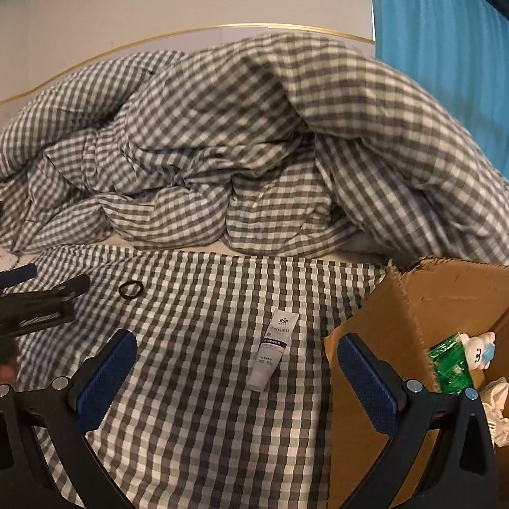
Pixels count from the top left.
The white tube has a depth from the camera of twenty-six centimetres.
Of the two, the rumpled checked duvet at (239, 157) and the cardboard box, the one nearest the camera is the cardboard box.
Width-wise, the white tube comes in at three centimetres.
